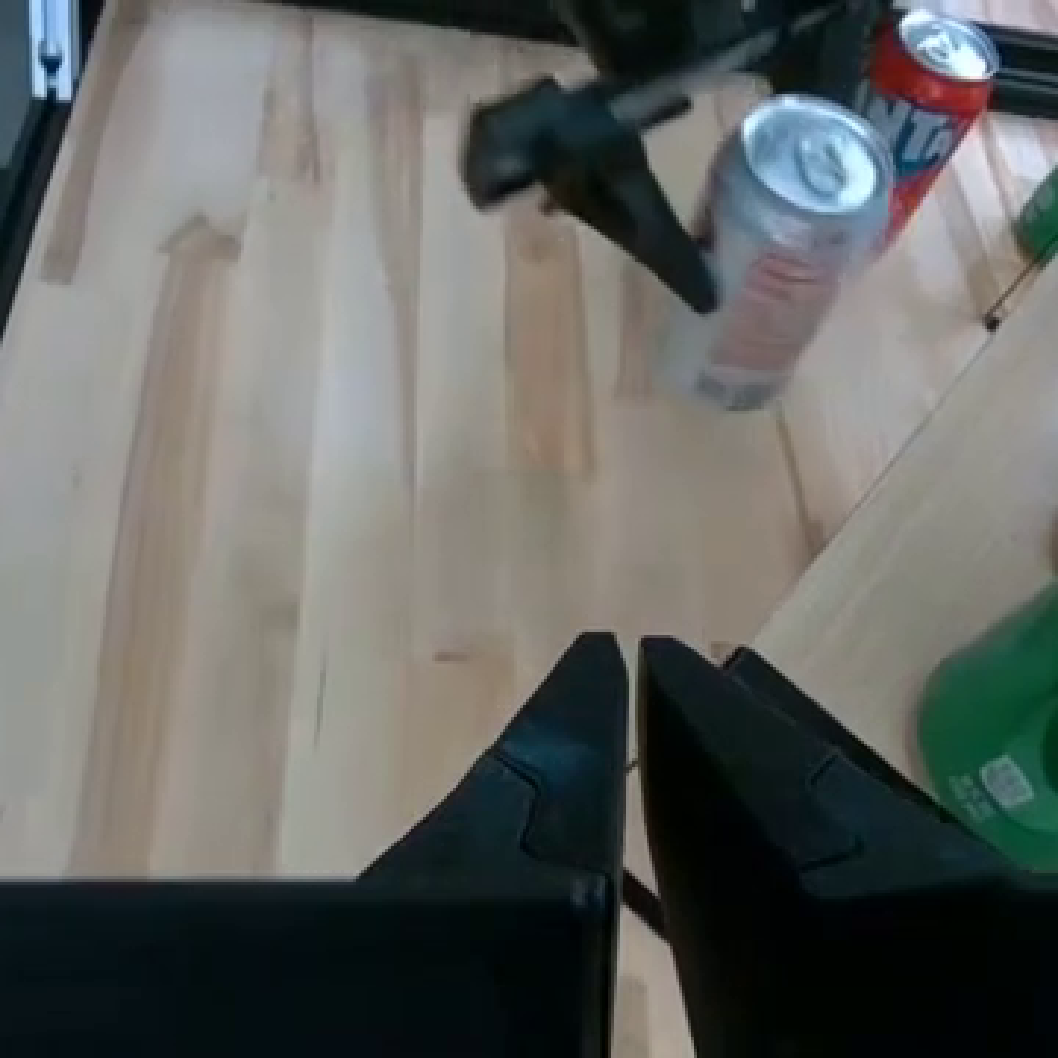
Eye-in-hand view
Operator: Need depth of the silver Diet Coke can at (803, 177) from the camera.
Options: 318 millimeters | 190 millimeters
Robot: 318 millimeters
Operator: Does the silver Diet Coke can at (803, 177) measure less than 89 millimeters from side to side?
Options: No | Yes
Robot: Yes
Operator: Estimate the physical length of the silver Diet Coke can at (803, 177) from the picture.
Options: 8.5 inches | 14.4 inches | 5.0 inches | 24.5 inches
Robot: 5.0 inches
